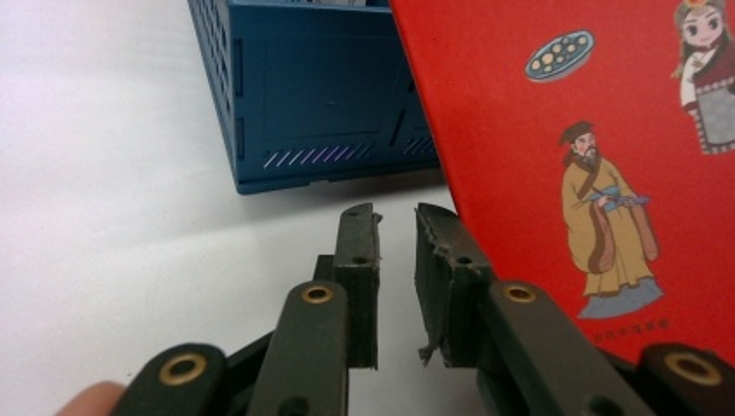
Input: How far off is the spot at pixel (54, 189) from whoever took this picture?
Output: Approx. 173 mm
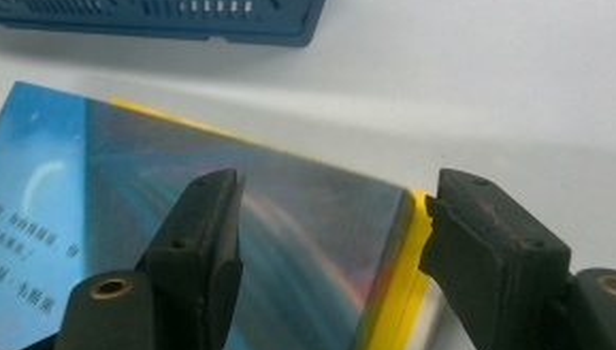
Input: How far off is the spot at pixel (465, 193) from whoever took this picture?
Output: Approx. 89 mm
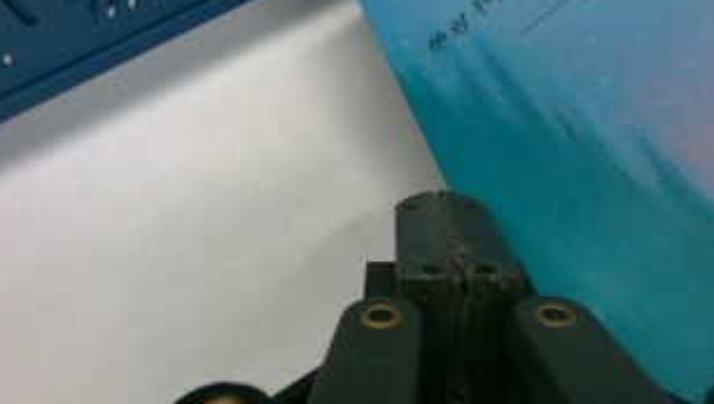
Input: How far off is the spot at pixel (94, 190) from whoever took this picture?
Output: Approx. 143 mm
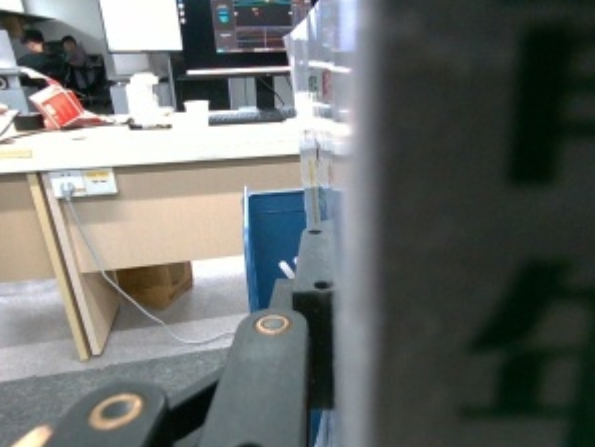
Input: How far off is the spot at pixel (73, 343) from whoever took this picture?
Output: Approx. 1681 mm
